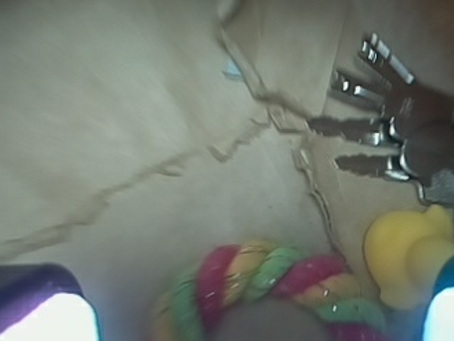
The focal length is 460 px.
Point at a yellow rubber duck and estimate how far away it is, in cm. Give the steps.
Location: (410, 246)
Edge pixels: (402, 211), (424, 302)
Apparent span = √((424 - 402)² + (302 - 211)²) = 94 px
Real span ≈ 3.0 cm
Distance from the camera = focal length × real span / apparent span = 460 × 3.0 / 94 = 14.7 cm
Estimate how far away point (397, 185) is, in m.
0.167
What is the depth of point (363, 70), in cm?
17.1
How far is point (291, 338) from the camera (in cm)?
15.2
